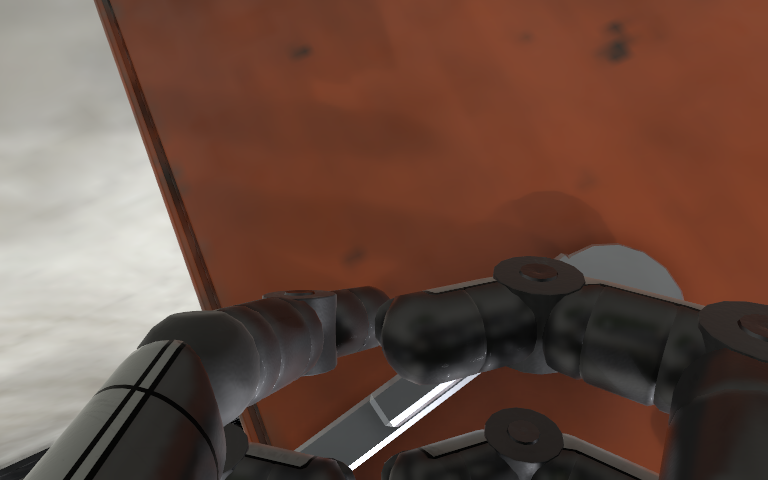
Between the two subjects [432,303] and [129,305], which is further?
[129,305]

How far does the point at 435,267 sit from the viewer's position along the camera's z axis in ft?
0.65

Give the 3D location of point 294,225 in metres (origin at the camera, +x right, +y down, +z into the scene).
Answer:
(-0.036, -0.006, 0.207)

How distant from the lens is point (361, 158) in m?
0.21

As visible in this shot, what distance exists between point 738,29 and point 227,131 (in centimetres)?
22.3

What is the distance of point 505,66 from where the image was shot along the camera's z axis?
22.5 centimetres

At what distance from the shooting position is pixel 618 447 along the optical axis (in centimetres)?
17.2

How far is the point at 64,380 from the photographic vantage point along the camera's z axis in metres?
1.24

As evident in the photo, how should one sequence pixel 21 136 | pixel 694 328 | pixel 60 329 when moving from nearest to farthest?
pixel 694 328, pixel 21 136, pixel 60 329

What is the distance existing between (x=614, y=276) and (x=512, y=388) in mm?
51

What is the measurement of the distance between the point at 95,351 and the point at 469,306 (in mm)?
1289

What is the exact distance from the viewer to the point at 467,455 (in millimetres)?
103

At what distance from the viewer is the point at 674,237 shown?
19.4cm

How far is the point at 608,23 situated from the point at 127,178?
0.65m

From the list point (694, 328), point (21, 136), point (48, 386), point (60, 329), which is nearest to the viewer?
point (694, 328)

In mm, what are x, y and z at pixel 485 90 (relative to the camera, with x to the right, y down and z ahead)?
(43, -63, 221)

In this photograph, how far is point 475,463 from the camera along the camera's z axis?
102 millimetres

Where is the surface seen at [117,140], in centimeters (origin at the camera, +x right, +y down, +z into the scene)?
(-32.5, -12.1, 63.5)

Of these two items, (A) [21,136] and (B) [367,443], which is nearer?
(B) [367,443]

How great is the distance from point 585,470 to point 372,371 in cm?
9.7

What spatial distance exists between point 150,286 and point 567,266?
3.406 ft

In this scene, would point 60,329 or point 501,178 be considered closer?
point 501,178

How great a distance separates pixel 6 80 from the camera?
502 millimetres
